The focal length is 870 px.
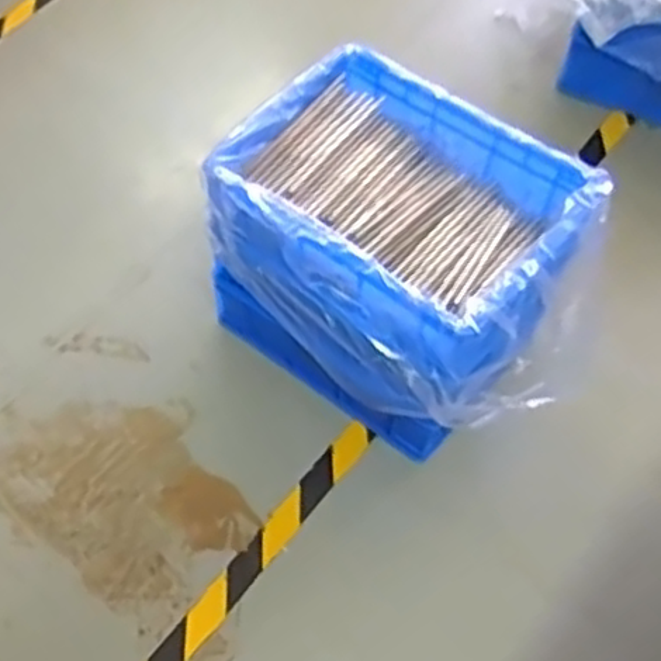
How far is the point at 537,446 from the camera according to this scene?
1.167 m

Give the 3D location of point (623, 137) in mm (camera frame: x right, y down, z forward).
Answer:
(467, -299, 1552)

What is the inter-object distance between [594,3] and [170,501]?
3.192 ft

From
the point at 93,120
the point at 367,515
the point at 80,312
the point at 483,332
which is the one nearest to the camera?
the point at 483,332

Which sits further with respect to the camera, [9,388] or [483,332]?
[9,388]

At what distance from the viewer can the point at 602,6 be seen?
57.03 inches

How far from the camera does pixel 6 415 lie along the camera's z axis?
4.089 feet

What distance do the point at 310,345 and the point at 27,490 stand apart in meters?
0.443

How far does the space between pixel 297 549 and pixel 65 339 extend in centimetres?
48.9

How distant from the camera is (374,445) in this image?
4.080 ft

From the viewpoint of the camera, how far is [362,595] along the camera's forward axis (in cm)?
114.6

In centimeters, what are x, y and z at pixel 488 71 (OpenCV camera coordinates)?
(27.2, -44.7, 169.9)

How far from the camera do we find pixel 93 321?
136.9 cm

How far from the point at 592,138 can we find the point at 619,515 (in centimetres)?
68.5

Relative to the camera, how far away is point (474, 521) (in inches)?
45.52

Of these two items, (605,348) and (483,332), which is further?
(605,348)

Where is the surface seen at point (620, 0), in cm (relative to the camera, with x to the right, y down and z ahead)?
(41.6, -46.8, 143.6)

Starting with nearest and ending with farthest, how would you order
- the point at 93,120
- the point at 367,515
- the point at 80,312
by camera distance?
the point at 367,515 → the point at 80,312 → the point at 93,120

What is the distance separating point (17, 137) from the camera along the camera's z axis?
62.64 inches

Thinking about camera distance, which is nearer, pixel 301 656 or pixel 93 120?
pixel 301 656

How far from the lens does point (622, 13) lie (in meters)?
1.436

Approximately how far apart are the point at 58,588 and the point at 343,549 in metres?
0.392

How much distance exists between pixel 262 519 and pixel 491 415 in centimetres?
33.2
